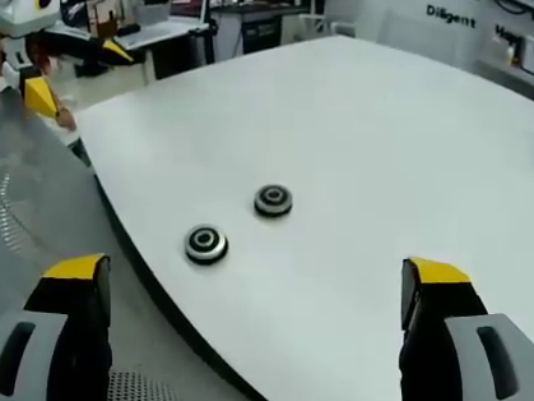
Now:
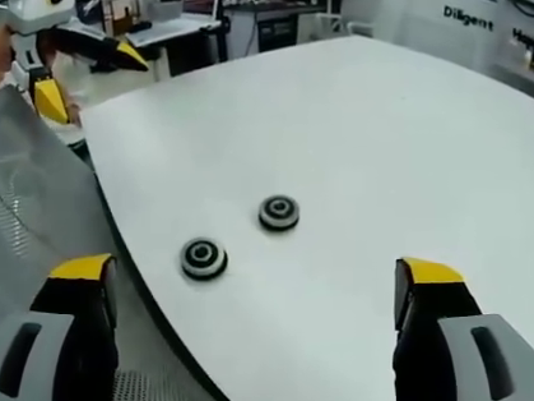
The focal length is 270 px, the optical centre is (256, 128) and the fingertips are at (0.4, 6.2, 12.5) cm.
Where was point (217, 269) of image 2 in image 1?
[219, 253]
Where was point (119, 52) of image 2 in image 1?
[106, 50]
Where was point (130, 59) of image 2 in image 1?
[118, 56]
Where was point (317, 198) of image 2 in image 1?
[309, 188]
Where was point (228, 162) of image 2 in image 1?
[223, 157]
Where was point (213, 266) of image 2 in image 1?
[215, 250]
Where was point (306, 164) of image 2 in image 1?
[296, 156]
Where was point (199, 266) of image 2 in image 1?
[202, 251]
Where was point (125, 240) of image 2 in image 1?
[128, 232]
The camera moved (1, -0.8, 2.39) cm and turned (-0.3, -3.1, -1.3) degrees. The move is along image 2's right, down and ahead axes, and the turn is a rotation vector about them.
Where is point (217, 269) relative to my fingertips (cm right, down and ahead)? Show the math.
Same point in image 1: (219, 253)
Lens distortion: too large to triangulate
Estimated depth ~ 21.6 cm
Right of the camera ~ -3.5 cm
Down from the camera ~ 12.5 cm
Offset = (right, down, depth) - fingertips = (-3.5, 12.5, 21.6) - (0.4, 6.2, 12.5) = (-3.9, 6.3, 9.1) cm
Between the fingers? no
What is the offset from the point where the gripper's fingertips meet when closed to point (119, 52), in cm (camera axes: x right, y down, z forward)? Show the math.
Same point in image 1: (106, 50)
Lens distortion: too large to triangulate
Estimated depth ~ 26.5 cm
Right of the camera ~ -15.3 cm
Down from the camera ~ -8.5 cm
Offset = (right, down, depth) - fingertips = (-15.3, -8.5, 26.5) - (0.4, 6.2, 12.5) = (-15.7, -14.7, 14.0) cm
Between the fingers? no
